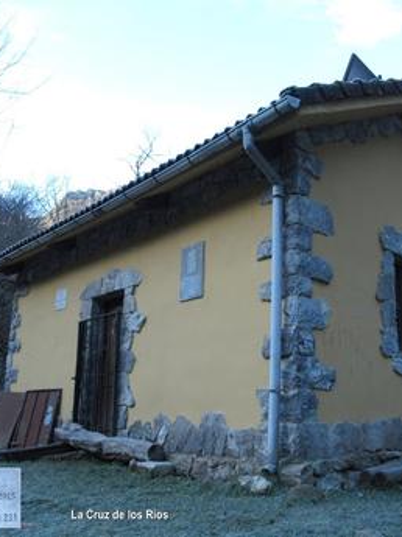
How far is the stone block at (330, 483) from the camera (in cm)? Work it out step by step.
Edges: (316, 482), (344, 482)
Actual span ~ 20.3 cm
Span in the image = 344 - 316 = 28 px
Focal length ~ 590 px
Distance from the camera = focal length * actual span / span in the image = 590 * 20.3 / 28 = 427.8 cm
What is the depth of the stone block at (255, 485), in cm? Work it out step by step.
Edges: (239, 484), (273, 484)
Actual span ~ 24.6 cm
Span in the image = 273 - 239 = 34 px
Distance from the camera = focal length * actual span / span in the image = 590 * 24.6 / 34 = 426.9 cm
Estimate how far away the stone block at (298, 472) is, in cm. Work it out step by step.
Edges: (279, 473), (313, 473)
Actual span ~ 24.7 cm
Span in the image = 313 - 279 = 34 px
Distance from the camera = focal length * actual span / span in the image = 590 * 24.7 / 34 = 428.6 cm
